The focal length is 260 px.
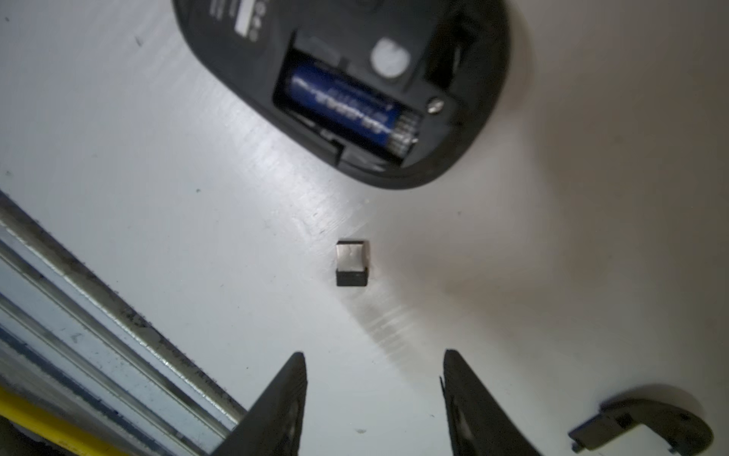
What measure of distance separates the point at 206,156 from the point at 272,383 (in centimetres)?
8.6

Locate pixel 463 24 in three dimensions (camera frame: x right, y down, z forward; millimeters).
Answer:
(27, -53, 72)

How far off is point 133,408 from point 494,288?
22.2 centimetres

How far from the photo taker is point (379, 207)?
0.358 ft

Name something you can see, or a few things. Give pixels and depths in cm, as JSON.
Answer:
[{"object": "white table", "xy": [553, 236], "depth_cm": 10.9}, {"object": "blue battery", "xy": [347, 107], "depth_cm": 7.9}, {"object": "upturned mouse", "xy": [220, 59], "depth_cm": 7.7}, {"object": "wireless mouse receiver", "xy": [352, 262], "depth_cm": 11.3}]

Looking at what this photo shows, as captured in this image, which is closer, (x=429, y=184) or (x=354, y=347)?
(x=429, y=184)

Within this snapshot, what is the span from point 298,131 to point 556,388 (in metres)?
0.174

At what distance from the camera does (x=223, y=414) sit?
0.502ft

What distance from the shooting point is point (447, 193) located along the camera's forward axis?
106 millimetres

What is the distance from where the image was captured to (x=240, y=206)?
0.113 meters

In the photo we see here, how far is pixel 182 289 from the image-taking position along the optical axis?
0.130m

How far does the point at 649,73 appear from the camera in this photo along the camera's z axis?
0.087 m

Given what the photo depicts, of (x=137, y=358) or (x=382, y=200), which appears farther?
(x=137, y=358)

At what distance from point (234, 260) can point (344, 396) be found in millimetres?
95

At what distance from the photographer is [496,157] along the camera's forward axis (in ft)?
0.325

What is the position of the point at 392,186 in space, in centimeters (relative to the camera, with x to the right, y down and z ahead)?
(0.9, -1.3, 9.1)

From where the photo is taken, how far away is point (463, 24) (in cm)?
7.2

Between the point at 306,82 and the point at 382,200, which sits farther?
the point at 382,200
